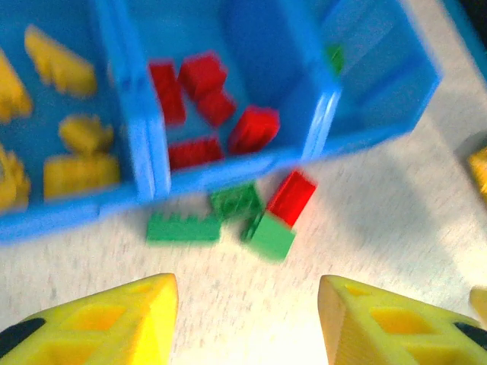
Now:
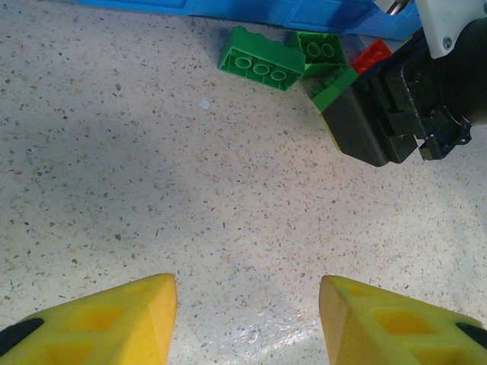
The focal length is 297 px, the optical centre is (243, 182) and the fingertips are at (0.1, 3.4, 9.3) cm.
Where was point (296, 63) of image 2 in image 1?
[211, 234]
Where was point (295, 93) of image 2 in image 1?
[222, 244]
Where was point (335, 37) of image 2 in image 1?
[251, 186]
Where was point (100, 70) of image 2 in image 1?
[35, 280]
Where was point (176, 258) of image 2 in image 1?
out of view
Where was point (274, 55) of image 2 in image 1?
[190, 230]
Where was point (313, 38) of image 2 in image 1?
[230, 193]
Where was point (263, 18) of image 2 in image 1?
[177, 196]
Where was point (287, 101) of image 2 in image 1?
[215, 253]
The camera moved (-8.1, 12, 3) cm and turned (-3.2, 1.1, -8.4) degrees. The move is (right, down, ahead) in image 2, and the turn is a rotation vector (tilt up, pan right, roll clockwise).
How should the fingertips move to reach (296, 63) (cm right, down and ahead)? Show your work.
Same point in image 1: (211, 234)
Lens distortion: small
With the camera's turn undone = (211, 234) rotated by (3.2, -1.1, 8.4) degrees = (199, 212)
Disparity in y = 212 - 63 = 149 px
Pixels from centre = 212 - 182 = 30 px
Depth = (focal length * move down - pixels from centre * move ahead) / disparity = (297 * 12 - 30 * 3) / 149 = (3564 - 90) / 149 = 3474 / 149 = 23.3 cm
Right of the camera = (x - centre x) * depth / focal length = (296 - 243) * 23.3 / 297 = 4.2 cm
Down from the camera = (y - centre y) * depth / focal length = (63 - 182) * 23.3 / 297 = -9.3 cm
Offset = (right, down, depth) - fingertips = (4.2, -9.3, 23.3) - (0.1, 3.4, 9.3) = (4.1, -12.7, 14.0) cm
Is that point where the fingertips would close? no
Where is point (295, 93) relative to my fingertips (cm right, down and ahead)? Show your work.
Same point in image 1: (222, 244)
Lens distortion: small
With the camera's turn undone = (222, 244) rotated by (3.2, -1.1, 8.4) degrees = (209, 223)
Disparity in y = 223 - 93 = 130 px
Pixels from centre = 223 - 182 = 41 px
Depth = (focal length * move down - pixels from centre * move ahead) / disparity = (297 * 12 - 41 * 3) / 130 = (3564 - 123) / 130 = 3441 / 130 = 26.5 cm
Right of the camera = (x - centre x) * depth / focal length = (295 - 243) * 26.5 / 297 = 4.6 cm
Down from the camera = (y - centre y) * depth / focal length = (93 - 182) * 26.5 / 297 = -7.9 cm
Offset = (right, down, depth) - fingertips = (4.6, -7.9, 26.5) - (0.1, 3.4, 9.3) = (4.5, -11.3, 17.2) cm
Is that point where the fingertips would close? no
